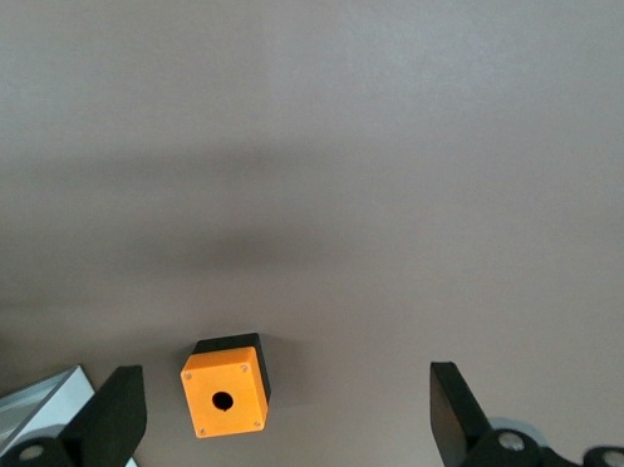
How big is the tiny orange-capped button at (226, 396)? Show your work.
Physical size ≈ 9.7 cm
Opposite edges: (219, 339), (231, 433)
Apparent size = √((231 − 219)² + (433 − 339)²) = 95 px
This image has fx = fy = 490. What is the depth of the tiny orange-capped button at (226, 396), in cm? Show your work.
Depth = focal length × physical size / apparent size = 490 × 9.7 / 95 = 50.0 cm
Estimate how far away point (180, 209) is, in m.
0.520
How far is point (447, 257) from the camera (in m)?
0.520
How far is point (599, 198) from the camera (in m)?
0.502
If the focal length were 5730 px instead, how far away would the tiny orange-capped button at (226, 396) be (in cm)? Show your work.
Depth = focal length × physical size / apparent size = 5730 × 9.7 / 95 = 585.1 cm
